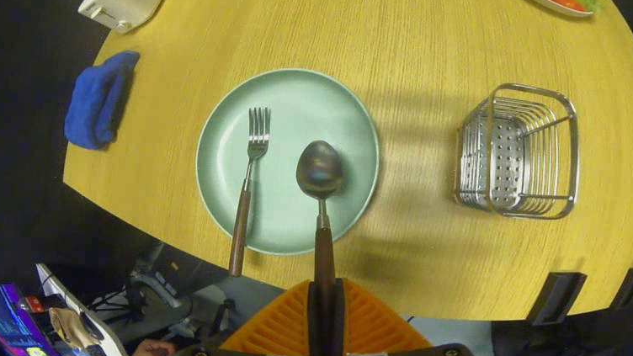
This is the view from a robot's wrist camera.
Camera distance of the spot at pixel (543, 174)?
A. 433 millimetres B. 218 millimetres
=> B. 218 millimetres
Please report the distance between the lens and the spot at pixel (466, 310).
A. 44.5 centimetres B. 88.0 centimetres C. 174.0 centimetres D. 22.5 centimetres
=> D. 22.5 centimetres
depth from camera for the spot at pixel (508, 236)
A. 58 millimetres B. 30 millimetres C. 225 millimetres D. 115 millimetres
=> C. 225 millimetres
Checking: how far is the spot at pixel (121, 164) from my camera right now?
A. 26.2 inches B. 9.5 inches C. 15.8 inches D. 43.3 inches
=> C. 15.8 inches
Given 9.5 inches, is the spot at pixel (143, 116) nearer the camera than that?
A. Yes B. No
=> B. No
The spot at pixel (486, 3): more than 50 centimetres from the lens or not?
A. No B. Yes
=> A. No
